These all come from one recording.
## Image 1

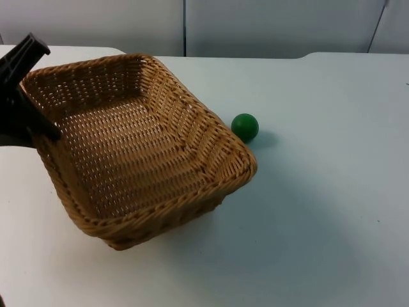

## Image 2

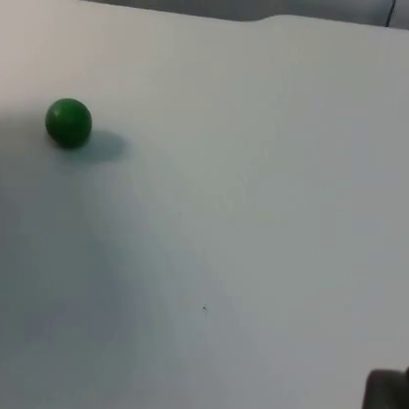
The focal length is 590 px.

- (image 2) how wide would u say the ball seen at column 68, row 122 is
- 1.7 inches
